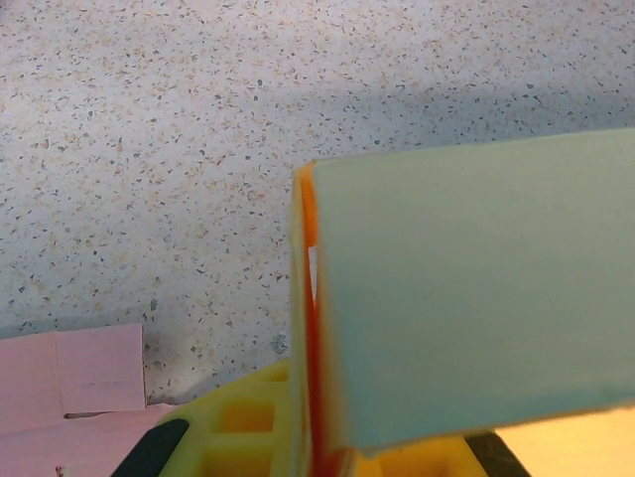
1. Tell me the distance from the camera to the point at <356, 274>.
From the viewpoint of this photo, the point at <356, 274> is 4.8 cm away.
2. Identify whichever of the point at <62, 246> and the point at <91, 20> lies farther from the camera.
Given the point at <62, 246> and the point at <91, 20>, the farther one from the lens is the point at <91, 20>.
3. How far from the point at <333, 49> is the point at <91, 20>?
The distance from the point at <91, 20> to the point at <333, 49> is 15.5 cm.
4. Quick sanity check: the point at <177, 140> more than 11 cm out from the camera? Write 1 for yes and 0 for no.
1
5. Give the depth of the point at <421, 125> relative to the camera.
The z-distance from the camera to the point at <421, 125> is 22.9 cm.
6. So how far is the point at <62, 246> from the point at <421, 125>?
The vector from the point at <62, 246> to the point at <421, 125> has a length of 20.7 cm.
7. What's the camera's distance to the point at <411, 57>?
From the lens, the point at <411, 57> is about 24.6 cm away.
8. Distance of the point at <333, 49> from the lens?
The z-distance from the camera to the point at <333, 49> is 24.5 cm.
